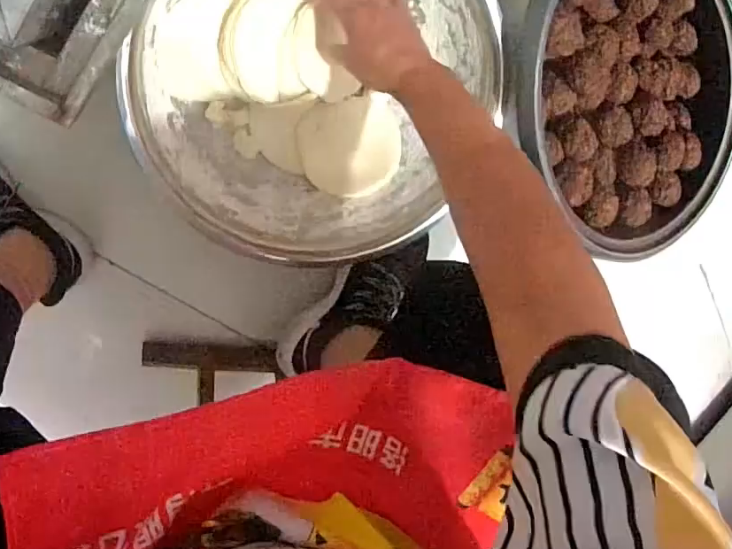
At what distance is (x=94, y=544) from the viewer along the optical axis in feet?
0.99

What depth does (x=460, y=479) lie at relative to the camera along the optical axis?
39.0cm

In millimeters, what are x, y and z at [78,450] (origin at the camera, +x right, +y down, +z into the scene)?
(-183, 119, 305)

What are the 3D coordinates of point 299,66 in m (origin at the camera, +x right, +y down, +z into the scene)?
(-0.058, -0.207, 0.511)

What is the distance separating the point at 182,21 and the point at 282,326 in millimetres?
391

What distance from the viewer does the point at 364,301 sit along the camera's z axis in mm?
628

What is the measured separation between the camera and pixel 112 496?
1.043 feet

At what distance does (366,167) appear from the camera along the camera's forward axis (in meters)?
0.64

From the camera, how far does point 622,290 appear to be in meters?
0.88

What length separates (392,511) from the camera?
16.66 inches

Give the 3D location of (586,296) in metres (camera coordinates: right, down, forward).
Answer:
(0.133, 0.012, 0.304)

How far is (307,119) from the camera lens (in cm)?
58.0

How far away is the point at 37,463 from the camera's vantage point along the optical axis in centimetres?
27.7
